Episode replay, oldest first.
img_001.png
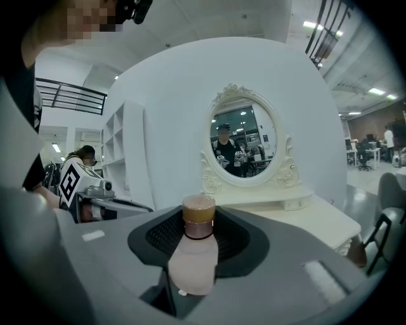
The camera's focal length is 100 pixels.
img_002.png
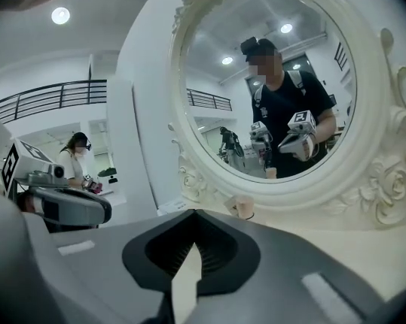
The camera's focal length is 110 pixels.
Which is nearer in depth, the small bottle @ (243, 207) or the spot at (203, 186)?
the small bottle @ (243, 207)
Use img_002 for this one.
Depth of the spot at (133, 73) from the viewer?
792 millimeters
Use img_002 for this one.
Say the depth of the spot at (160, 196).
885 millimeters
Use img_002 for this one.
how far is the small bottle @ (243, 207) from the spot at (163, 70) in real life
613 millimeters
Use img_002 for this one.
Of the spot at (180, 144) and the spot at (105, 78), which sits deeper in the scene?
the spot at (105, 78)
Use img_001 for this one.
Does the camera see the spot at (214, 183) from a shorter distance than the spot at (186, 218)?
nope
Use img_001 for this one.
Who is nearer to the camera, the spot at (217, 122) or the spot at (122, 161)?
the spot at (217, 122)
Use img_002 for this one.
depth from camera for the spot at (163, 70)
421 millimeters
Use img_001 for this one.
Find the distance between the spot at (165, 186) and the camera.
904 millimeters
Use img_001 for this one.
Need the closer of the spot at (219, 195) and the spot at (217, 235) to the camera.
the spot at (217, 235)
